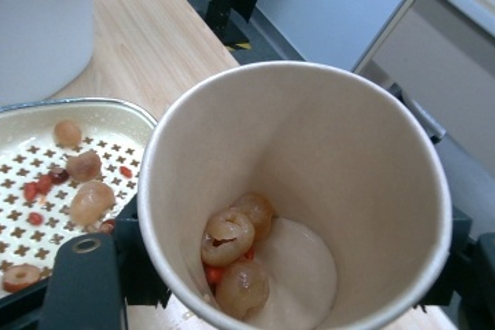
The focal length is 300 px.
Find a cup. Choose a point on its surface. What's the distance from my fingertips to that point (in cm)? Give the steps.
Where the fingertips would meet: at (275, 182), depth ≈ 11.2 cm
Cup: at (345, 150), depth ≈ 10.2 cm
Forward = object depth - fingertip depth = 10.2 - 11.2 = -1.0 cm
Right of the fingertips ≈ 2.3 cm
Down from the fingertips ≈ -1.1 cm
Distance = √(forward² + right² + down²) = √((-1.0)² + 2.3² + (-1.1)²) = 2.7 cm
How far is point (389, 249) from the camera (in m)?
0.084
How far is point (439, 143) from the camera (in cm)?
179.3
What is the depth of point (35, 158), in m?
0.220
